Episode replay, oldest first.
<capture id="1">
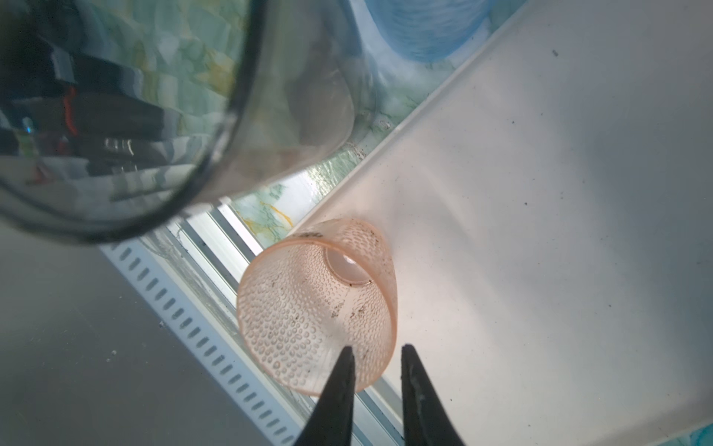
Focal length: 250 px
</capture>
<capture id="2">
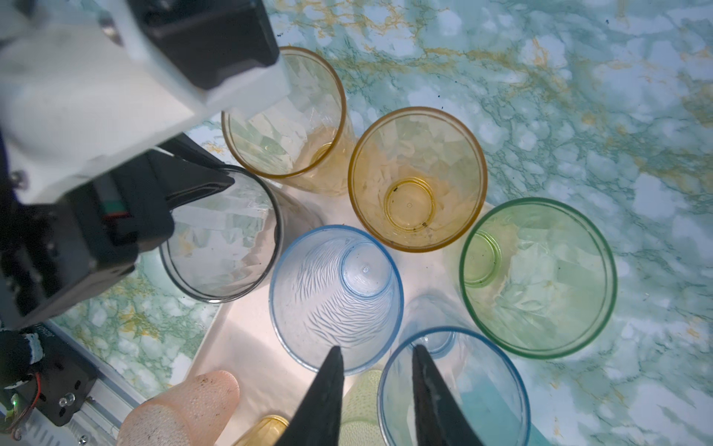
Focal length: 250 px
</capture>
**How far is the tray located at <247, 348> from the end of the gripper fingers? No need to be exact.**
around 27 centimeters

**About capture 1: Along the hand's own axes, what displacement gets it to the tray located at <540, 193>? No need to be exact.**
right by 11 centimeters, up by 3 centimeters and forward by 9 centimeters

